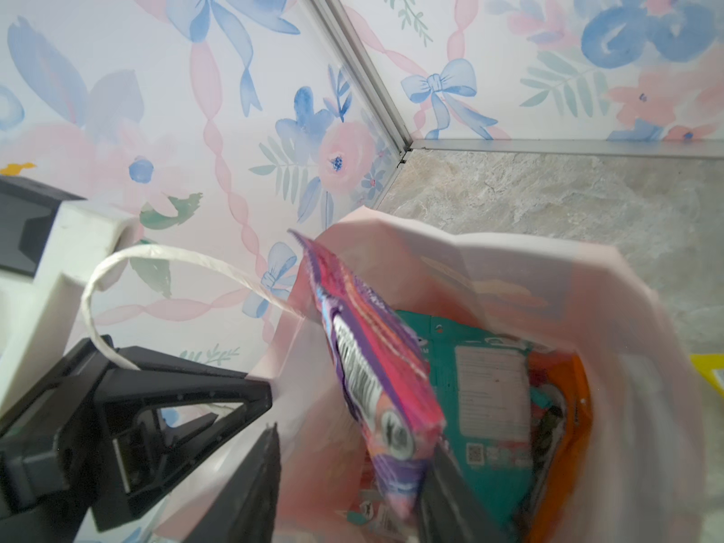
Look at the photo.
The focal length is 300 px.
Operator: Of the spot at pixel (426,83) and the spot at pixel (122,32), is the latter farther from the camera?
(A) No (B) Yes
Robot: A
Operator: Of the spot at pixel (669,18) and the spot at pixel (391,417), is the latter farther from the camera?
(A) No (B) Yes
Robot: A
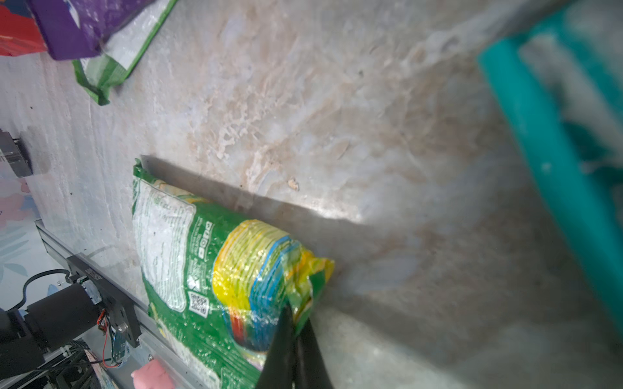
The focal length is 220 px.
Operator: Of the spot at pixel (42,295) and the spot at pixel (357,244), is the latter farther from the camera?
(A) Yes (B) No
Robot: B
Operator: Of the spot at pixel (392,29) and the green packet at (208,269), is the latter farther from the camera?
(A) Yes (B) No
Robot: A
